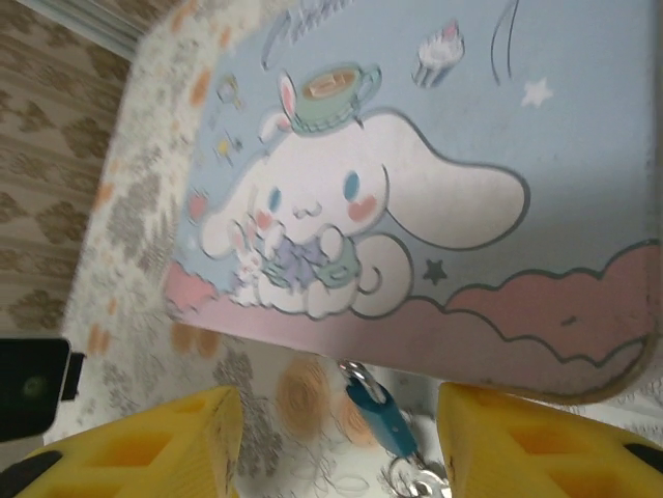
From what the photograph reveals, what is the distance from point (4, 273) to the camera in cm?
58.5

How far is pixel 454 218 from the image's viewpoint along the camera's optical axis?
8.9 cm

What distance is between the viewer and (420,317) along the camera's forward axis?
89 millimetres

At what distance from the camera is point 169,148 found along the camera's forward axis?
1.398 feet

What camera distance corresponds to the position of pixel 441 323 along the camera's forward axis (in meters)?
0.086

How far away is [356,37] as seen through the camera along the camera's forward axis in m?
0.125

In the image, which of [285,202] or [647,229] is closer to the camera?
[647,229]

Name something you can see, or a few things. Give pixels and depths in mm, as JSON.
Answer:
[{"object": "padlock", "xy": [378, 415], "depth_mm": 138}, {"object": "key", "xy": [414, 480], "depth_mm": 159}]

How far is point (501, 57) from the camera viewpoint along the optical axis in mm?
89

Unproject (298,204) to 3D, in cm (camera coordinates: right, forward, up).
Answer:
(-1.1, 12.7, 1.4)

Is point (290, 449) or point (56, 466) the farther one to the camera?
point (290, 449)

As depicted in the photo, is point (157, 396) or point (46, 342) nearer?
point (46, 342)

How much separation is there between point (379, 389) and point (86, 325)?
47.4cm

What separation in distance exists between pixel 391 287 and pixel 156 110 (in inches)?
19.11

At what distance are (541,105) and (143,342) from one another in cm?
37.3

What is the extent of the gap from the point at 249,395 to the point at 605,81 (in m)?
0.230

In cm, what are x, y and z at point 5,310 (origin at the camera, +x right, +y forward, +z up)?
(-48.3, 58.7, -9.1)

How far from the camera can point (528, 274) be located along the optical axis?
0.249ft
